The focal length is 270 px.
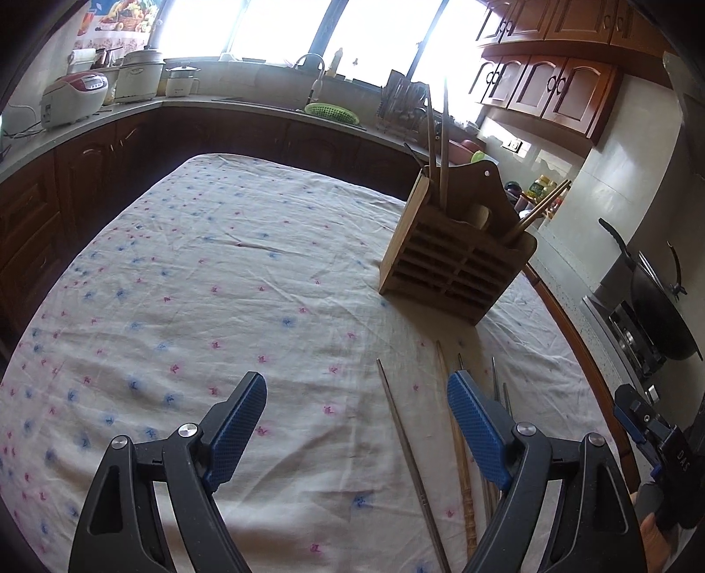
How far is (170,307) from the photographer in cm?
21.0

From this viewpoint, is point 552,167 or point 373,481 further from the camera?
point 552,167

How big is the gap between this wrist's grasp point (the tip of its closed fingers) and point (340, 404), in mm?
94

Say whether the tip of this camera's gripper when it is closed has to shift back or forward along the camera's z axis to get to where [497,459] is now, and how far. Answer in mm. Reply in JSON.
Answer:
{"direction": "back", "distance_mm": 66}

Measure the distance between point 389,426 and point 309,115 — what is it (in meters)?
1.440

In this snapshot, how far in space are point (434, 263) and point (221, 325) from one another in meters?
0.235

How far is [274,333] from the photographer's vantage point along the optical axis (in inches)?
9.38

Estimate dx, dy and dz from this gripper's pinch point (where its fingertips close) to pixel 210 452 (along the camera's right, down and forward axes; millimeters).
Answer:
(-42, 8, -69)

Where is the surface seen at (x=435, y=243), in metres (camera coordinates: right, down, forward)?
(0.085, -0.064, 0.284)

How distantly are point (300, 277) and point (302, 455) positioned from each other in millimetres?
194

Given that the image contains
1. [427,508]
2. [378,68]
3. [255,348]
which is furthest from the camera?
[378,68]

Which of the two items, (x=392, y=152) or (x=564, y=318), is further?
(x=392, y=152)

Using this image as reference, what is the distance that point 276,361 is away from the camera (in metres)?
0.217

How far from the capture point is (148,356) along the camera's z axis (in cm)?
17.0

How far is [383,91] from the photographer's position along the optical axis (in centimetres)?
133.6

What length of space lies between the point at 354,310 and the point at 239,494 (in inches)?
8.41

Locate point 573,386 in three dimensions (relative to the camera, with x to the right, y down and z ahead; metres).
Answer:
(0.378, 0.148, 0.344)

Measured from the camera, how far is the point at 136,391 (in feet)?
0.479

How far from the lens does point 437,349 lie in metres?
0.297

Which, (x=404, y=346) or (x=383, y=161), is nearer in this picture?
(x=404, y=346)

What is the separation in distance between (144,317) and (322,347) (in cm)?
17.1

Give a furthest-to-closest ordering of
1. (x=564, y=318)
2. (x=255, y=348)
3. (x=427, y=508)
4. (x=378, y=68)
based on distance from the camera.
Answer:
(x=378, y=68) → (x=564, y=318) → (x=255, y=348) → (x=427, y=508)

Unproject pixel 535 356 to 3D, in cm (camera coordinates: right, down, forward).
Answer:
(28.4, 8.7, 35.8)

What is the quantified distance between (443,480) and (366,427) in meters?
0.082

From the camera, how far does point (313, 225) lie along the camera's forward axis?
1.314 ft

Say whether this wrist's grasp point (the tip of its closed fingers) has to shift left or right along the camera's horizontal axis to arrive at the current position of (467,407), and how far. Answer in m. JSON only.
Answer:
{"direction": "right", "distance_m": 0.043}

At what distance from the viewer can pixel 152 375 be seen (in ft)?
0.530
